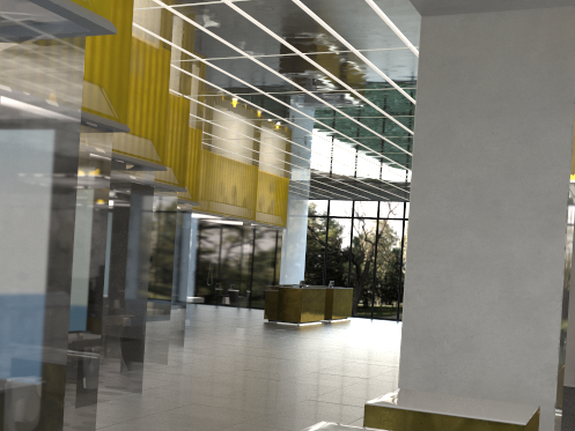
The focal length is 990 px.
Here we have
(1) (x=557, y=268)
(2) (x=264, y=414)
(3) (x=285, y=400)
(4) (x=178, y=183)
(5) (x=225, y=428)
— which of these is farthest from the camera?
(4) (x=178, y=183)

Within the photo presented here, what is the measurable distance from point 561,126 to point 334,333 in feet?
87.4

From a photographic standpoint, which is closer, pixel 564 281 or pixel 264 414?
pixel 564 281

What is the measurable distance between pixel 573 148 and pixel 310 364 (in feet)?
44.8

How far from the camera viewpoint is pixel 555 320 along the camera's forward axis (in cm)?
1208

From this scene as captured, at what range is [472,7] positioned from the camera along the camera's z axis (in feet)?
40.3

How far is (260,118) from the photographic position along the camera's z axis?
25.0 metres

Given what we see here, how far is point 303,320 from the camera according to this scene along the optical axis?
42.6m

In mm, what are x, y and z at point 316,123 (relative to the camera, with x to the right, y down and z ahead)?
(621, -2253, 25613)

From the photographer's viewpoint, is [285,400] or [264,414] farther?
[285,400]

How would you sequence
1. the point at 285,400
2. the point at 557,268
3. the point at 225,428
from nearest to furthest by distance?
1. the point at 557,268
2. the point at 225,428
3. the point at 285,400

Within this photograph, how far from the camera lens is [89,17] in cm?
640

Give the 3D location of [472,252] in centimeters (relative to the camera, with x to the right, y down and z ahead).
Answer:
(199, 44, 1236)

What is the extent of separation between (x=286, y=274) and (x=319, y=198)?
465cm

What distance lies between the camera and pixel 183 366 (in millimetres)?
21874

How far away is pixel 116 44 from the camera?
11.7 meters

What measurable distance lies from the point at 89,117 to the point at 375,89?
34.6 feet

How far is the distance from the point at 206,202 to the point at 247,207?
3952 mm

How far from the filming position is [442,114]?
12.6 m

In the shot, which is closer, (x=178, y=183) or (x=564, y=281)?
(x=564, y=281)

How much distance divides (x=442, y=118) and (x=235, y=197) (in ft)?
74.6

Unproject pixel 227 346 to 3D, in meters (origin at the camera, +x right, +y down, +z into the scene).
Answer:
(-1.67, 3.68, 28.48)

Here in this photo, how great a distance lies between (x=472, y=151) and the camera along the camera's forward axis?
12.4 metres
